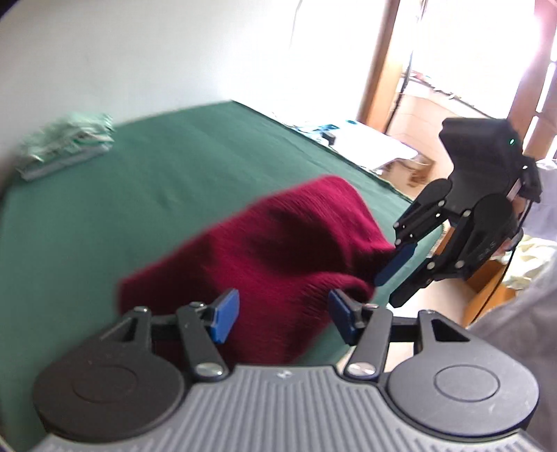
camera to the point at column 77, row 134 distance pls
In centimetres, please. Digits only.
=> 40.0
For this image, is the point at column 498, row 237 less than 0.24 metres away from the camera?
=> Yep.
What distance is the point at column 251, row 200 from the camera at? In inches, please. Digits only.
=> 16.1
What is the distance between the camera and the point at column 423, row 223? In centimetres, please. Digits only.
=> 21.7
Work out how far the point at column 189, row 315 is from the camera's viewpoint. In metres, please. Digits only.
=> 0.093
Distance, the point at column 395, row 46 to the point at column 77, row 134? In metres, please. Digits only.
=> 1.780
